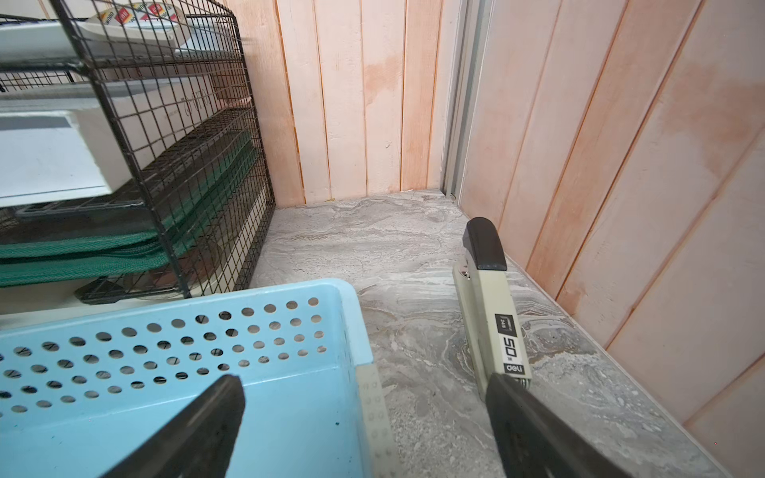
### Left or right of the claw is the basket @ (99, 377)?
Left

